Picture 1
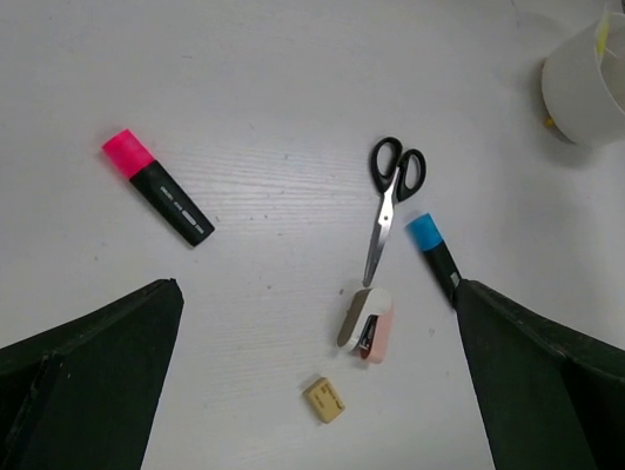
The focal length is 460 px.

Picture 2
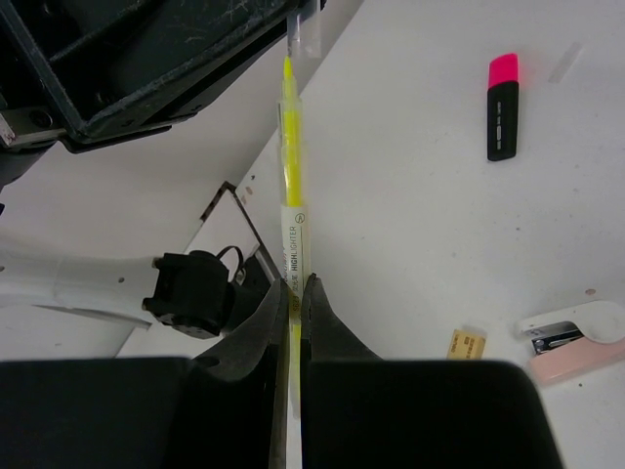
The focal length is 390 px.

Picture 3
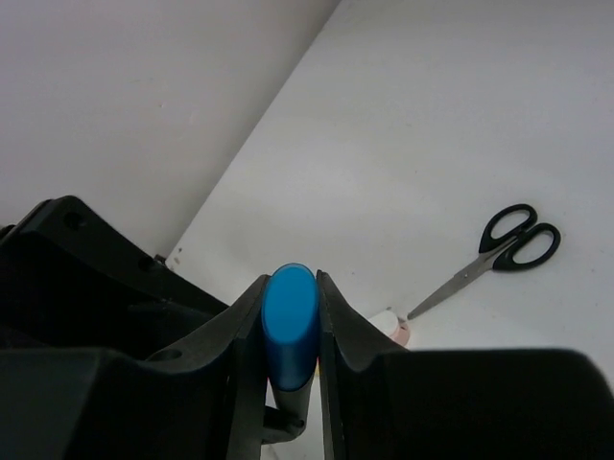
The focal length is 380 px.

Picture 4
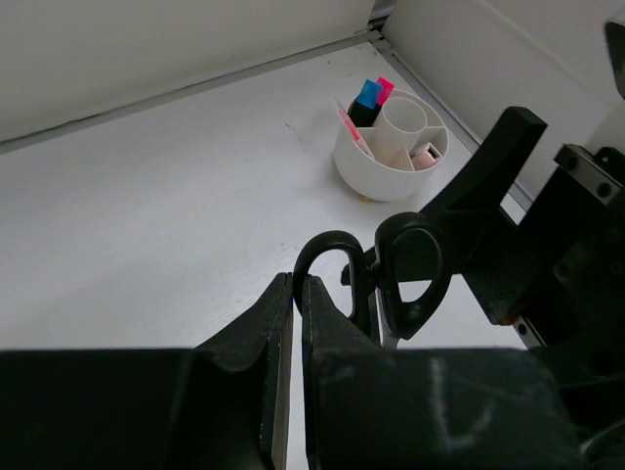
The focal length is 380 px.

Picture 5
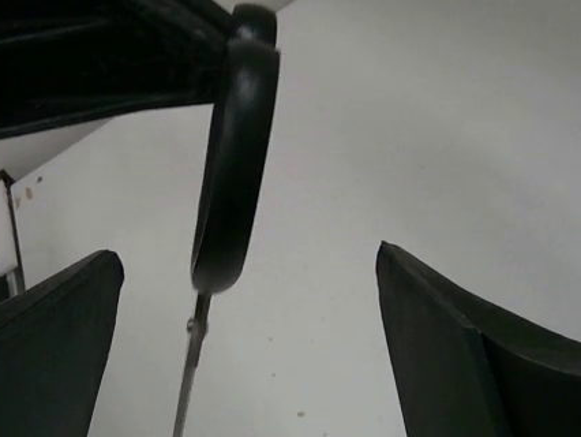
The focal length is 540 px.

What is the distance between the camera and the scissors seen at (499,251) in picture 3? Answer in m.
0.350 m, roughly.
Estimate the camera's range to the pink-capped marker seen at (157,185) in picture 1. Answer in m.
I'd estimate 0.366 m.
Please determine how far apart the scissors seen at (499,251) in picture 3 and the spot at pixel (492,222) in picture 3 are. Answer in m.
I get 0.031 m.
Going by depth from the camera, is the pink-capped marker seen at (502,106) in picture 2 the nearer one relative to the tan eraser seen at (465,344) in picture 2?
No.
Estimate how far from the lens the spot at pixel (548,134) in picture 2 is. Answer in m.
0.317 m from the camera.
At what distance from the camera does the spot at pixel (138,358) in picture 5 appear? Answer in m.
Approximately 0.499 m.
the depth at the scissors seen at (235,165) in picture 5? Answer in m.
0.110 m.
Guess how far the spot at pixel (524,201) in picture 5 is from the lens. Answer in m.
I'd estimate 0.458 m.
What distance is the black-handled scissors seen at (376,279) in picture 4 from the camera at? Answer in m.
Around 0.160 m.
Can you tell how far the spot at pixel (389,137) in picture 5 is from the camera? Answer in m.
I'd estimate 0.555 m.
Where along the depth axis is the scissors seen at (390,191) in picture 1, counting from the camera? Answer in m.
Roughly 0.465 m.
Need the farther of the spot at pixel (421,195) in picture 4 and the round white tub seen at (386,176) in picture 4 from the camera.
The spot at pixel (421,195) in picture 4 is more distant.
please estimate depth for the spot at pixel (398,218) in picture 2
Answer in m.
Roughly 0.403 m from the viewpoint.
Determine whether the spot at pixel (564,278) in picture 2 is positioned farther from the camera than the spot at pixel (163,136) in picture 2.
No.
